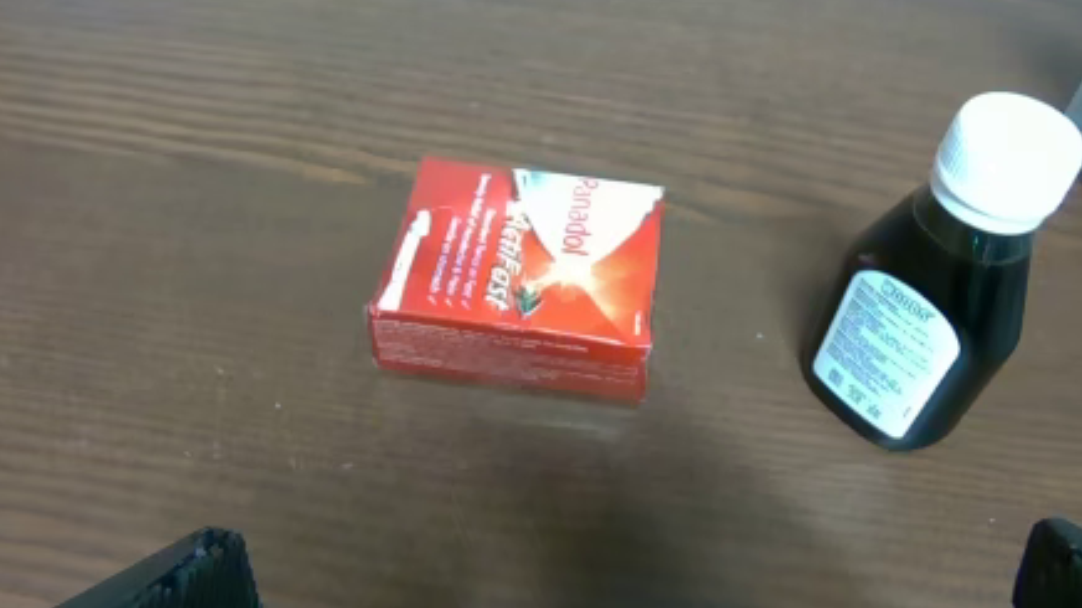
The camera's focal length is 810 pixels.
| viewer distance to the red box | 243 mm |
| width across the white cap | 30 mm |
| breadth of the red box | 80 mm |
